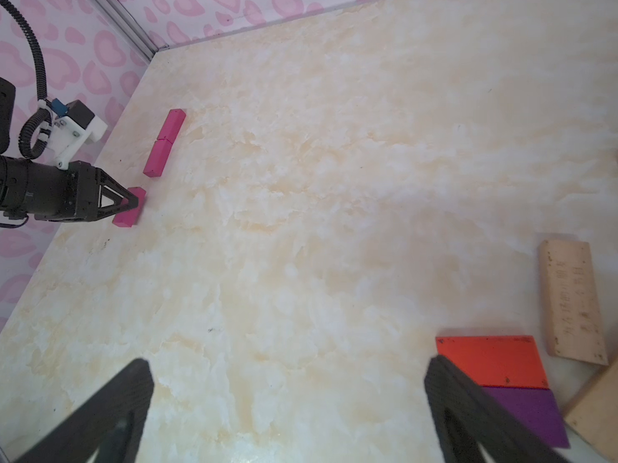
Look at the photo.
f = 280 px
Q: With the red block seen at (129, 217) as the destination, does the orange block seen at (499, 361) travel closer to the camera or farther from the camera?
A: Farther
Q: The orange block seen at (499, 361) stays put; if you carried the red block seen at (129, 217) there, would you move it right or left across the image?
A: Right
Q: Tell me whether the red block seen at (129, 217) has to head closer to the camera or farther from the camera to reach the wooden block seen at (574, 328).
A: Closer
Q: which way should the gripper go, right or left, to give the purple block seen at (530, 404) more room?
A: Left
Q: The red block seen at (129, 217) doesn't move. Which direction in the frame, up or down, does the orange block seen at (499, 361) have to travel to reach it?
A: Up
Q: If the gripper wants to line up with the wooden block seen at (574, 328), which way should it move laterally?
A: Right
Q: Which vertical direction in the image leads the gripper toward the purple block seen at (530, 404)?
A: Down
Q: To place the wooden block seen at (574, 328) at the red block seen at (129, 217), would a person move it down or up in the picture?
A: Up
